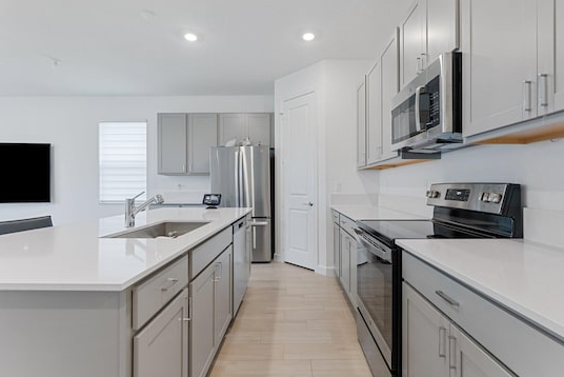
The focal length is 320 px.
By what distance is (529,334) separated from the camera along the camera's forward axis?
703mm

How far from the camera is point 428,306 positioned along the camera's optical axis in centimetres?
119

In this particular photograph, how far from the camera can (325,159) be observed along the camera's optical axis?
4199mm

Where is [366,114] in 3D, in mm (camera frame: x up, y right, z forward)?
(804, 918, 3443)

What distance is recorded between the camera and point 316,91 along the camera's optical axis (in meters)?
4.29

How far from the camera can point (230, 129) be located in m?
5.45

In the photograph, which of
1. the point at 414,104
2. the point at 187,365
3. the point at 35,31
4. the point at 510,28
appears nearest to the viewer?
the point at 510,28

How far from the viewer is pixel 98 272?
103 cm

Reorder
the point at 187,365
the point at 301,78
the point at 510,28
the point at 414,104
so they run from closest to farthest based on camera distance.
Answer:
the point at 510,28 → the point at 187,365 → the point at 414,104 → the point at 301,78

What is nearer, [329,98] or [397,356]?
[397,356]

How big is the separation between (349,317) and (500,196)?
1.74 m

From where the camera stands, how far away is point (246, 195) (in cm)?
486

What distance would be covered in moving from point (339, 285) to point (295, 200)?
1.41 metres

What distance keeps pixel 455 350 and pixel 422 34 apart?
170 centimetres

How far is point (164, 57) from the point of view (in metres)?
4.06

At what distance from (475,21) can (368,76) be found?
199 cm

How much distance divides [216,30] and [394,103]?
209 centimetres

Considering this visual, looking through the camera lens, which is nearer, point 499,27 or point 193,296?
point 499,27

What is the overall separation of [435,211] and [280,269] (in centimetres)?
266

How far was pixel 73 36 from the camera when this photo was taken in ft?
11.5

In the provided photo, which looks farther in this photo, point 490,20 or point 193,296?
point 193,296

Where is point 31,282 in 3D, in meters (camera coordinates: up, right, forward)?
(-0.27, -0.71, 0.94)

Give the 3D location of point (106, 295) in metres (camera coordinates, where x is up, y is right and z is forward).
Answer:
(-0.31, -0.51, 0.96)
